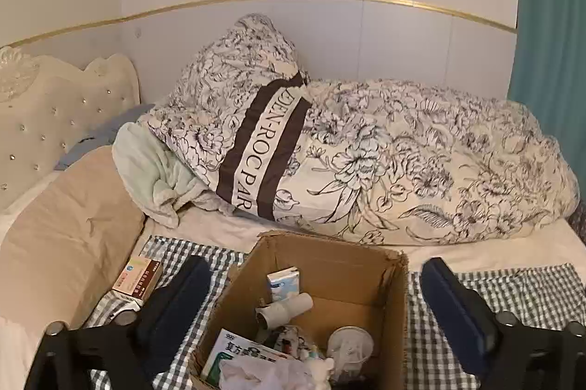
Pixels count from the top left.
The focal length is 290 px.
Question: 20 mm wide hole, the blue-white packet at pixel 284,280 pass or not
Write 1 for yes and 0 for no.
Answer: 0

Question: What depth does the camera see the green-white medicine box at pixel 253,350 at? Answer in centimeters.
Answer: The green-white medicine box at pixel 253,350 sits about 26.9 cm away.

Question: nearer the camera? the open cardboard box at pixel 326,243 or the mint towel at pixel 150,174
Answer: The open cardboard box is nearer the lens.

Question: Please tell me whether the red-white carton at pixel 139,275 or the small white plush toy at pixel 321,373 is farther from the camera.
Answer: The red-white carton.

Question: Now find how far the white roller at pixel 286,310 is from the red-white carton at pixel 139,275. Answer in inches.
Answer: Around 12.0 in.

